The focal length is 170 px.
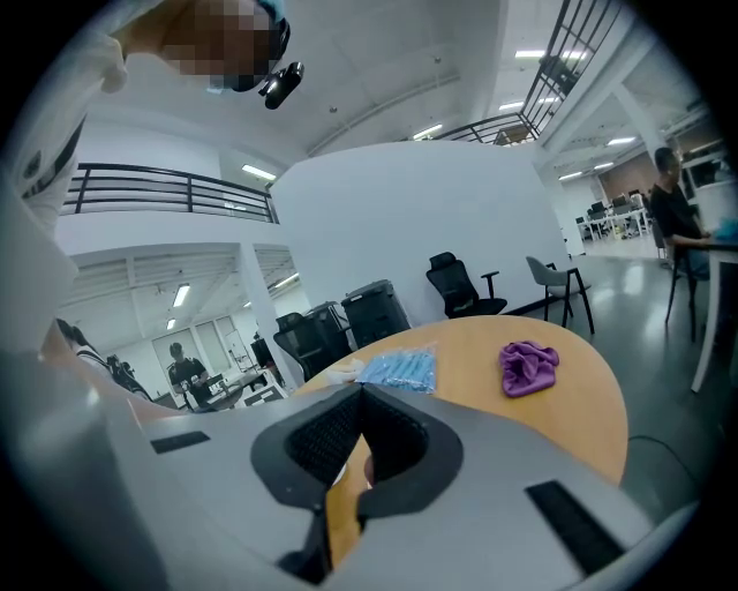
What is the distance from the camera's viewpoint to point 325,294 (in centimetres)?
266.0

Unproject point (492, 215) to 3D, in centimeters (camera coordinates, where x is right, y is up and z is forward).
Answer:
(157.2, 102.9, 172.1)

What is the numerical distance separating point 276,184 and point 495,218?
11.699 ft

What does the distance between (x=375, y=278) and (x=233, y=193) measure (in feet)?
8.839

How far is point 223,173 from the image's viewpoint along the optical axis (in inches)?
106.84

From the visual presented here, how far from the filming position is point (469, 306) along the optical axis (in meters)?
1.781

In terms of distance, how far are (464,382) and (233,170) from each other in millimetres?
5221

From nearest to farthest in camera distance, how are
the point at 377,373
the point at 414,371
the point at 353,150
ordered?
the point at 414,371 < the point at 377,373 < the point at 353,150

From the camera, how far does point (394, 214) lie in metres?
2.108

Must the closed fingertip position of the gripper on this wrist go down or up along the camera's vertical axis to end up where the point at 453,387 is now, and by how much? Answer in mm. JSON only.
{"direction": "down", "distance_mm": 164}

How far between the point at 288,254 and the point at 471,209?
10.609 feet

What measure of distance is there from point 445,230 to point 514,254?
0.925 m

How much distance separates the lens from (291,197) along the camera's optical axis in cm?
260.4

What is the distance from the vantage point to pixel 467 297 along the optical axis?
181.5 cm

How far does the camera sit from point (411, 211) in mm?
2039

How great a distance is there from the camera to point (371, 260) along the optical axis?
2312mm

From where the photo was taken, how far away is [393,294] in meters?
1.850

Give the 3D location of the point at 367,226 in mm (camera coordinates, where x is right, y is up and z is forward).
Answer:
(41, 984, 2254)

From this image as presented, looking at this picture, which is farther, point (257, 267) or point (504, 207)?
point (257, 267)

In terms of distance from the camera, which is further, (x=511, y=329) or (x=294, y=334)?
(x=294, y=334)

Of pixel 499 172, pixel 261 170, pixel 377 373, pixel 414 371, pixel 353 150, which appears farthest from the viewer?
pixel 261 170

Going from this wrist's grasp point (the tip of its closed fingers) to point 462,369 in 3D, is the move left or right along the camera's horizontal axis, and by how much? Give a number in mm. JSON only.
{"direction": "right", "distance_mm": 279}

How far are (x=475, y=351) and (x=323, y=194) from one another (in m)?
2.776

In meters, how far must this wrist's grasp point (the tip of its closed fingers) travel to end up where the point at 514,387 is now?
0.374

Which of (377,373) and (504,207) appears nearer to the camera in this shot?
(377,373)

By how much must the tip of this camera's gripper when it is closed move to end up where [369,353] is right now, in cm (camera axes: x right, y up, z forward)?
(3.3, -20.9, 71.3)

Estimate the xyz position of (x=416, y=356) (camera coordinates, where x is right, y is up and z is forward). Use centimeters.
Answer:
(16.9, -18.2, 53.3)
